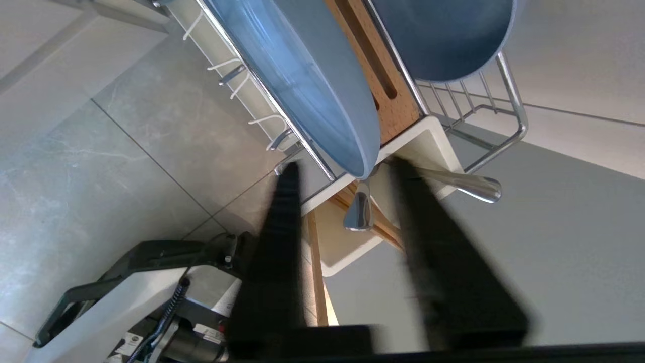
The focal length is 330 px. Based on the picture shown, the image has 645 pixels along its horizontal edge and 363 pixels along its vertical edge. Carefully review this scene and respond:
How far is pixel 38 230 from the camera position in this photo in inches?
32.46

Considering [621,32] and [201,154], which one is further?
[201,154]

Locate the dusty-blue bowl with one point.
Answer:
(443, 35)

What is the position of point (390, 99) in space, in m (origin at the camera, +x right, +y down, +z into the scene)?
(0.049, -0.062, 0.239)

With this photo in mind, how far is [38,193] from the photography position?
0.790 meters

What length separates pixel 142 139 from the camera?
2.572 feet

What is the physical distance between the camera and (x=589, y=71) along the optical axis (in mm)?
323

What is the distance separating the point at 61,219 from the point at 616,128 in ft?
3.579

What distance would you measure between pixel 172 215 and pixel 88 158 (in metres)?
0.234

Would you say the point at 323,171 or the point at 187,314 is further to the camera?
the point at 187,314

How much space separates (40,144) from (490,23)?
36.53 inches

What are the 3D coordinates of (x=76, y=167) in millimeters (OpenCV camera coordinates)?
(-592, -43, 781)

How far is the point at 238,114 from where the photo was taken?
805 mm

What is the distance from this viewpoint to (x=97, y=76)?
52.8 cm

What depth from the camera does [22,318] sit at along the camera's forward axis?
0.915 meters

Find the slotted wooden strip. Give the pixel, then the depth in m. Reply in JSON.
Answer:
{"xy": [382, 75], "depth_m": 0.235}

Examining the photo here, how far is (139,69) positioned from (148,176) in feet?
0.845

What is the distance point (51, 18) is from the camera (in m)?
0.290

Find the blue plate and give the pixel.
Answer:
[312, 85]

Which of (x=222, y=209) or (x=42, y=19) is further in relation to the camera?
(x=222, y=209)
